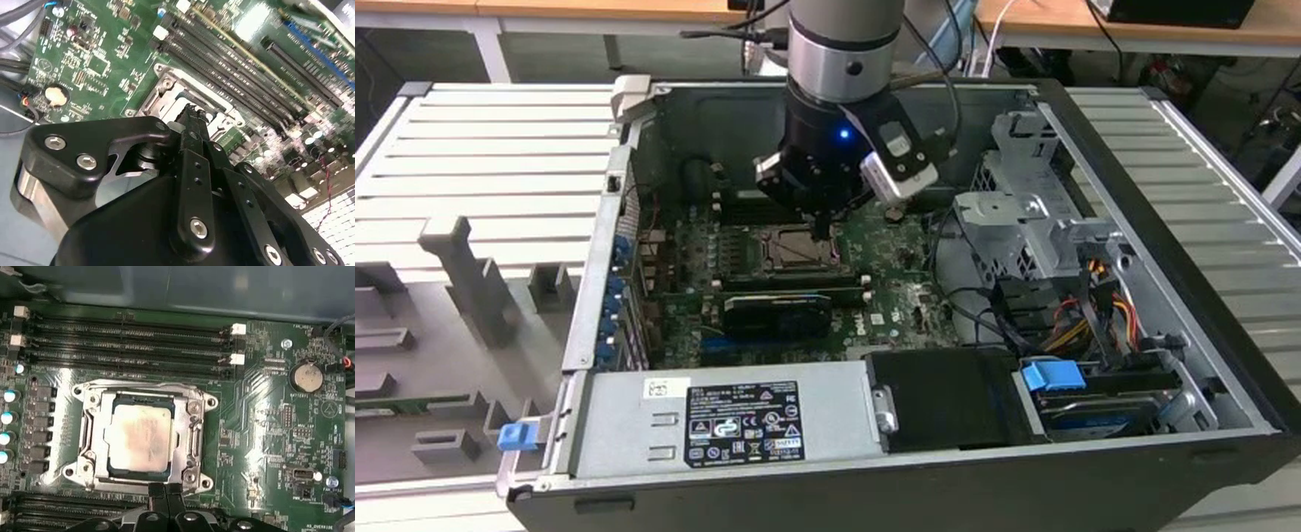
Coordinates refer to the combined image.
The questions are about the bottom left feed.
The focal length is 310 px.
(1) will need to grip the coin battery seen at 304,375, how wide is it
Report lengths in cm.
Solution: About 2.3 centimetres.
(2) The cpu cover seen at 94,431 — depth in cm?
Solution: About 21.0 centimetres.
